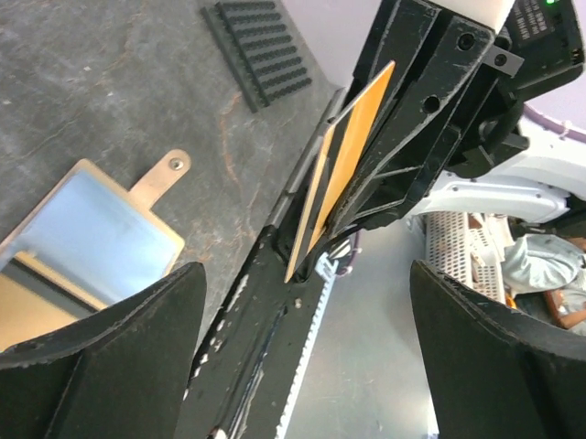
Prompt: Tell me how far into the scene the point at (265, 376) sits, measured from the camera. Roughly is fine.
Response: approx. 15 in

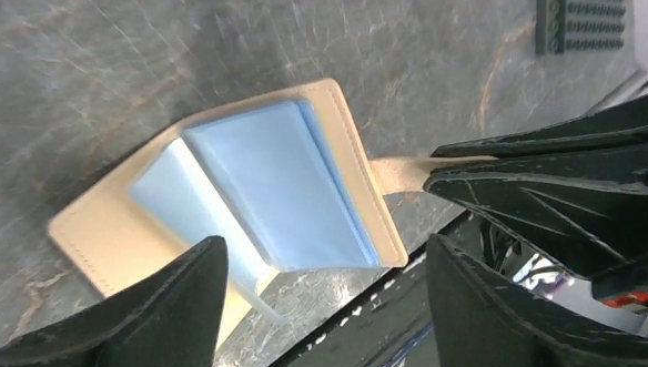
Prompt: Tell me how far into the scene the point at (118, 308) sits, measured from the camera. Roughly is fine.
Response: approx. 4 in

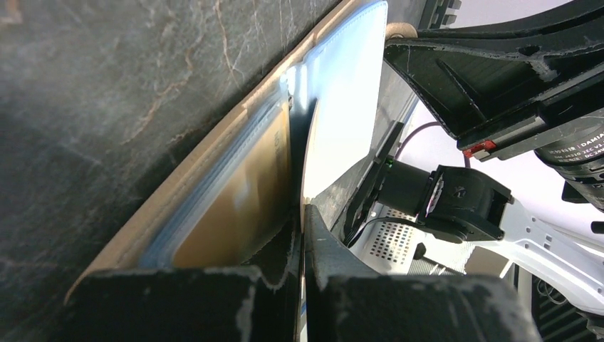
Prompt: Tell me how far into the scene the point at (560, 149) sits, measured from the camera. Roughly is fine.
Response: approx. 7 in

